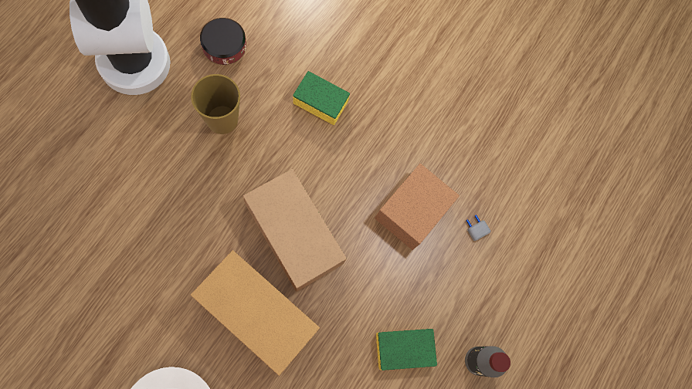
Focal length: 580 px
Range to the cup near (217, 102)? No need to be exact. Roughly 1079 millimetres from the viewpoint.
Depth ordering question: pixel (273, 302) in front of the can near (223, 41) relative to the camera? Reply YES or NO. YES
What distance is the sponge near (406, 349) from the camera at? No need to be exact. 984 millimetres.
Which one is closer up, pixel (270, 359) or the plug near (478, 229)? Pixel (270, 359), by the look of it.
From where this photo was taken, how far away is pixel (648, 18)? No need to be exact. That's 1242 millimetres.
